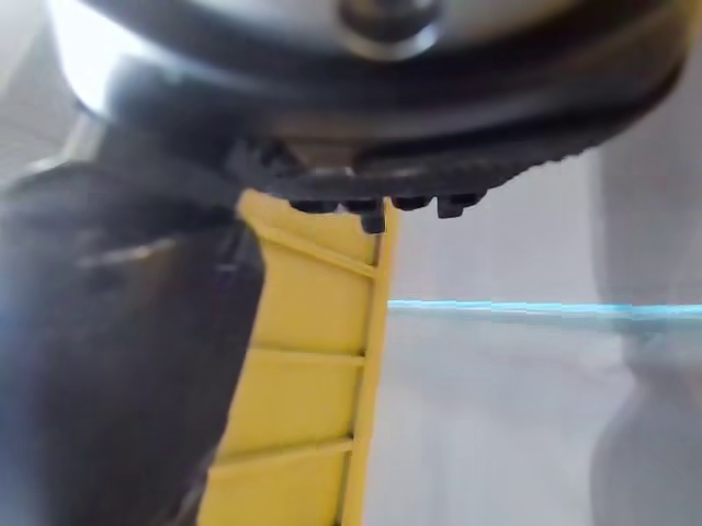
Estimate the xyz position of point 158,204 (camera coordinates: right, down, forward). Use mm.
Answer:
(-28, -9, 47)

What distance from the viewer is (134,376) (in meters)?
0.045

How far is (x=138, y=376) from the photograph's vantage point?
0.045 metres

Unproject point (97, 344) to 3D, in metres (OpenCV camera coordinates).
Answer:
(-0.032, 0.009, 0.041)

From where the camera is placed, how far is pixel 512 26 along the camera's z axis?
3.9 cm

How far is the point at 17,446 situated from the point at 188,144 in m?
0.043

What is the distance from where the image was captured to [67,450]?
1.59 inches

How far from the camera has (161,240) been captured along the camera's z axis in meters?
0.045

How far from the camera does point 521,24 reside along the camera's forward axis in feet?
0.128

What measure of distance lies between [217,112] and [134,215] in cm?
1.8

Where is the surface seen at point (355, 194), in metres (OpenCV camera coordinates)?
(0.000, -0.013, 0.059)

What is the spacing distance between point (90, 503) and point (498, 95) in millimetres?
77

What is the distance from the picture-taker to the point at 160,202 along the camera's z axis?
0.154ft

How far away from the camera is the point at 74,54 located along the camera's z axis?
0.134ft

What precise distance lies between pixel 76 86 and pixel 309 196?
35 millimetres

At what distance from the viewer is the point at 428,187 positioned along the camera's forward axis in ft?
0.198
